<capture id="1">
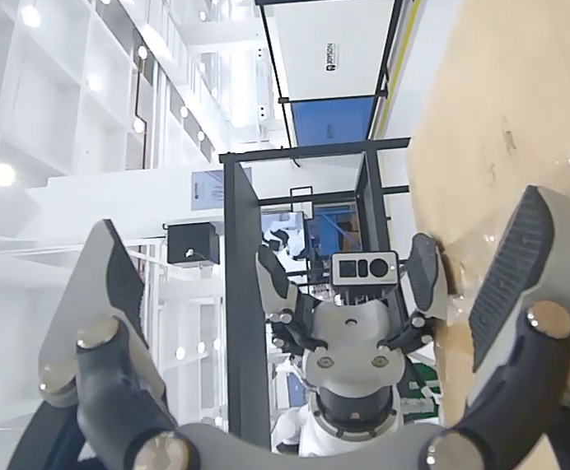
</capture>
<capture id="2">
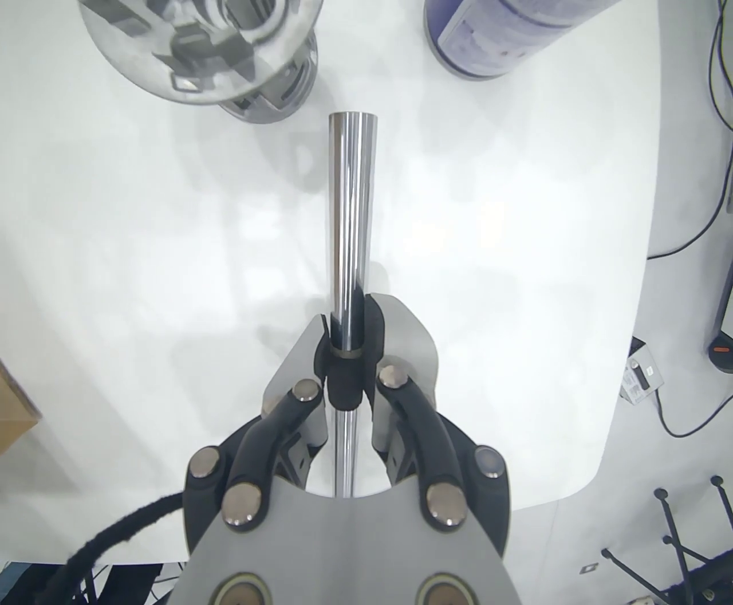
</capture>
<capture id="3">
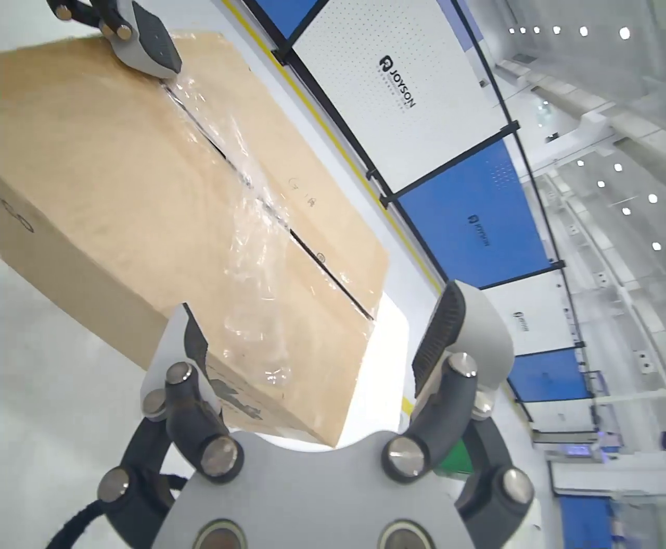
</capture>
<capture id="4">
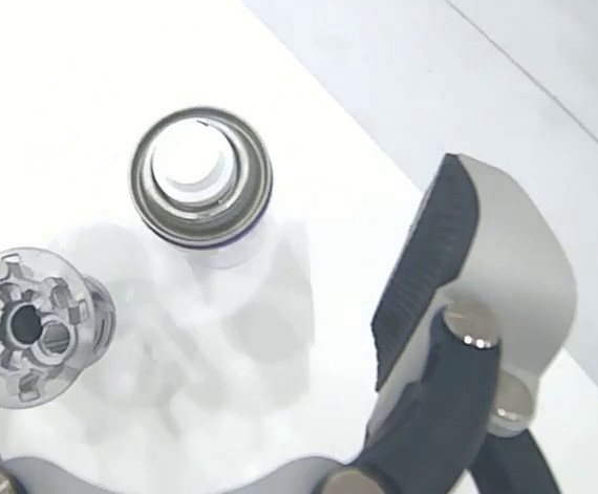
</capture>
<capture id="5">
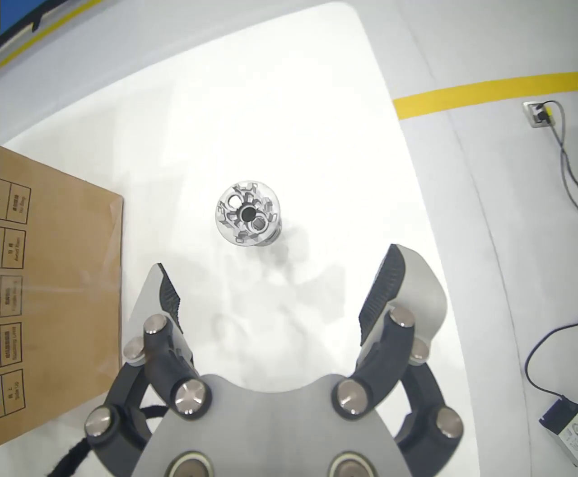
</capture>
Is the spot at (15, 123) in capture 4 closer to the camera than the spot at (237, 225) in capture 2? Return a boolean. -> False
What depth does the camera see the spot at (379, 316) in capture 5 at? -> 8 centimeters
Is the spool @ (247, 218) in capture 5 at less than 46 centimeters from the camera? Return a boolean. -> True
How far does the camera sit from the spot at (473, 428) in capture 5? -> 19 centimeters
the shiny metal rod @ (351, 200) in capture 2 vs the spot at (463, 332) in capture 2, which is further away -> The spot at (463, 332) in capture 2
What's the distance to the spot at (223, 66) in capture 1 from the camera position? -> 572 centimeters
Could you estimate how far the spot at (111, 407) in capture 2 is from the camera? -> 17 centimeters
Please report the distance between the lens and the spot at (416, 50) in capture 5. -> 90 centimeters
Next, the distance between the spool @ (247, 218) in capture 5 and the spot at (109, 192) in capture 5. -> 20 centimeters
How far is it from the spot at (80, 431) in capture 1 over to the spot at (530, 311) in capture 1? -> 9 centimeters
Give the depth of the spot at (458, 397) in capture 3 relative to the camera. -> 7 centimeters
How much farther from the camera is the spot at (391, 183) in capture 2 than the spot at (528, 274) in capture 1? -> 4 centimeters
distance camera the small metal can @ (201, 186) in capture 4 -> 14 centimeters
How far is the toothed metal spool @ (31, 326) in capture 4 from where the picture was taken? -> 18 centimeters
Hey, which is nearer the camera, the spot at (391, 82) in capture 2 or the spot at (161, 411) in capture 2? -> The spot at (391, 82) in capture 2
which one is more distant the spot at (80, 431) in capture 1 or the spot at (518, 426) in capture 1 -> The spot at (80, 431) in capture 1
